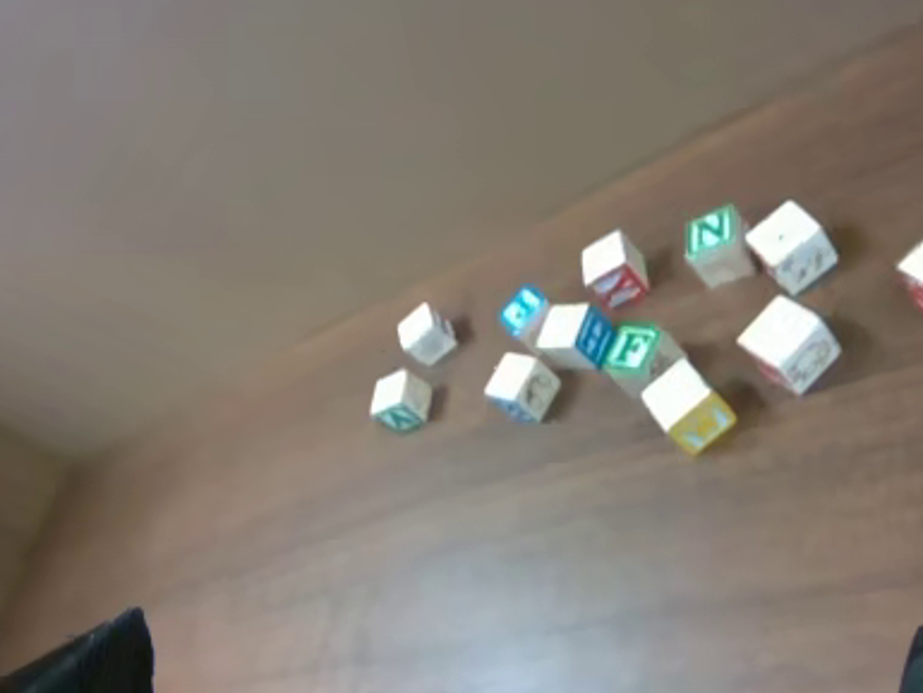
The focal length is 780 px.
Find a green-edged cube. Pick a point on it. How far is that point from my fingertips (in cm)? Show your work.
Where the fingertips would meet: pixel (525, 663), depth: about 9.5 cm
Green-edged cube: pixel (643, 353), depth: about 41.7 cm
Ahead = object depth - fingertip depth = 41.7 - 9.5 = 32.2 cm
Right of the fingertips: about 6.2 cm
Down from the fingertips: about -4.7 cm
Total distance = sqrt(ahead^2 + right^2 + down^2) = sqrt(32.2^2 + 6.2^2 + (-4.7)^2) = 33.1 cm
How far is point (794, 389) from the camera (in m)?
0.374
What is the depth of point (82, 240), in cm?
68.1
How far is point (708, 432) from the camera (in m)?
0.390
